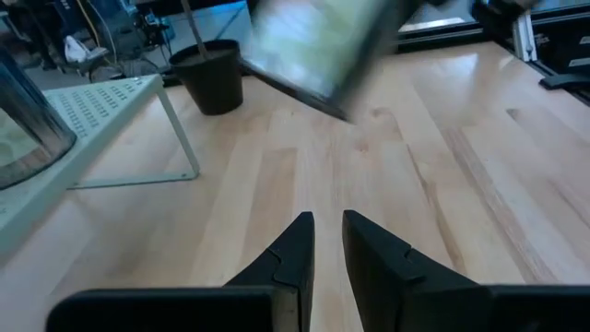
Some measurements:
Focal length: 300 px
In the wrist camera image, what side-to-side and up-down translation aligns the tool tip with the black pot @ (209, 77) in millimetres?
left 153 millimeters / up 32 millimeters
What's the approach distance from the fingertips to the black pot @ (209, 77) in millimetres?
404 millimeters
